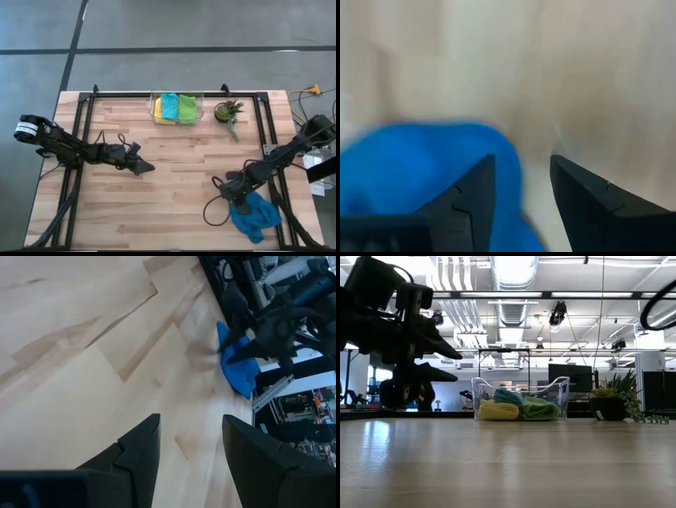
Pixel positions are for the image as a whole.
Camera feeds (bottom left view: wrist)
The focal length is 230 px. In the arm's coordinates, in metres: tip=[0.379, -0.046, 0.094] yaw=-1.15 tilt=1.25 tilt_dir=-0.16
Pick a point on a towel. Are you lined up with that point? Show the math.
Towel: at (236, 369)
Spot straight below the gripper: (75, 449)
Offset right in the picture ≈ 0.295 m
Offset up in the picture ≈ 0.232 m
Picture right, in the arm's axes = (cos(yaw), sin(yaw)) = (cos(-1.15), sin(-1.15)) = (0.408, -0.913)
Picture up, in the arm's axes = (-sin(yaw), cos(yaw)) = (0.913, 0.408)
Move = offset right * picture right + offset up * picture up = 0.295 * (0.408, -0.913) + 0.232 * (0.913, 0.408) = (0.332, -0.175) m
New position = tip + move = (0.379, -0.046) + (0.332, -0.175) = (0.711, -0.221) m
Length of the move = sqrt(0.332^2 + (-0.175)^2) = 0.375 m
Lined up (within 0.02 m)? 0.375 >= 0.02, so no
